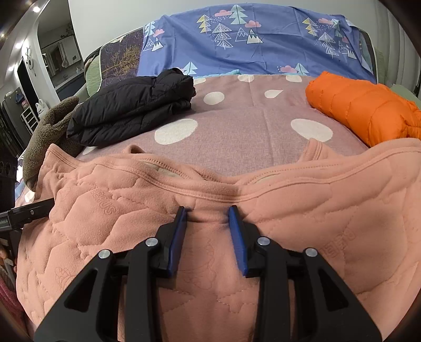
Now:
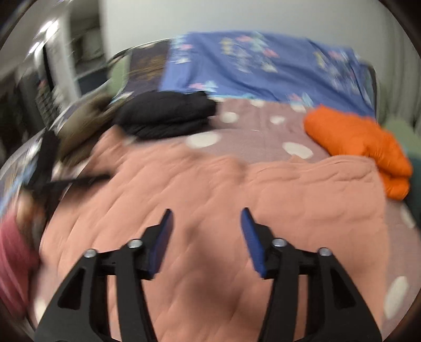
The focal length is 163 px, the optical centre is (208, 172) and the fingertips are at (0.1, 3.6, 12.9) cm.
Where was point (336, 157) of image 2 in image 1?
[380, 146]
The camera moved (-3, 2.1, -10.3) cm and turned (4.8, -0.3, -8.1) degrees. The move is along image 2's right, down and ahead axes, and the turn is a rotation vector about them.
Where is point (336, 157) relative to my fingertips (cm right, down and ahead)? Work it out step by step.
Match in image 1: (380, 146)
Lens distortion: too large to triangulate
Estimated depth ~ 18.9 cm
Right of the camera ~ 19.2 cm
Down from the camera ~ -2.3 cm
Offset = (right, down, depth) - fingertips = (19.2, -2.3, 18.9) - (0.1, 3.6, 12.9) = (19.1, -5.9, 6.0) cm
Is that point where the fingertips would close? no
